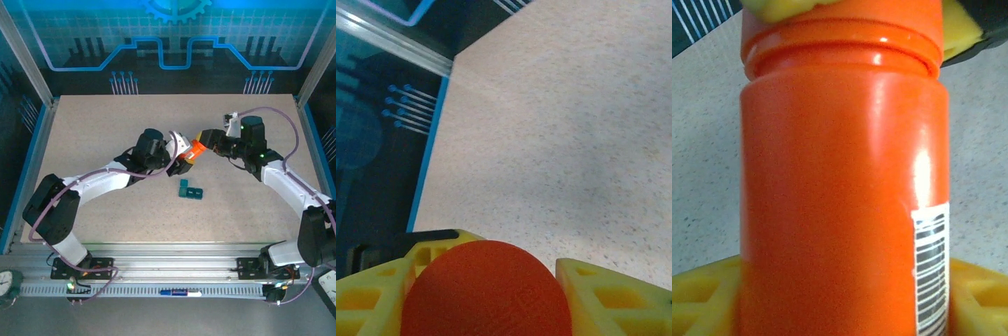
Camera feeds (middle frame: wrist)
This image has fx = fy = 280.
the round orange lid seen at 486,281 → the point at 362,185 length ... 724 mm.
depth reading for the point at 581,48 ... 395 mm.
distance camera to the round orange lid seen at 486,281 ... 76 mm.
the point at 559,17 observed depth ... 452 mm.
